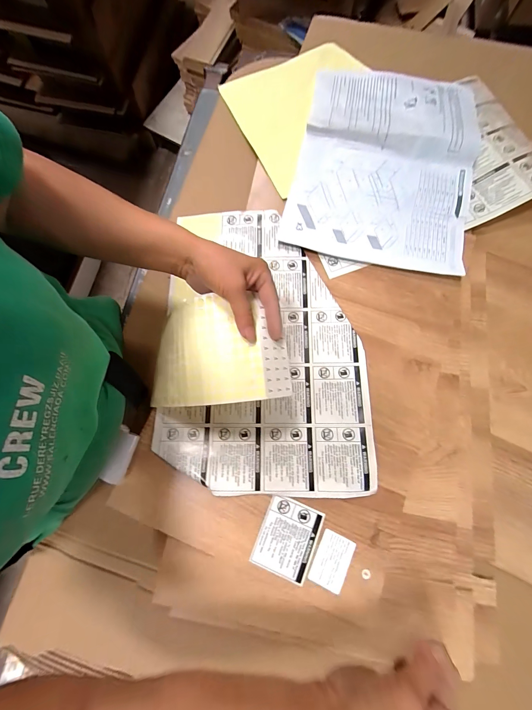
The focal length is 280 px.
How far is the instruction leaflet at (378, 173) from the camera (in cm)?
46.9
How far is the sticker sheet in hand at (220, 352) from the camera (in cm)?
34.2
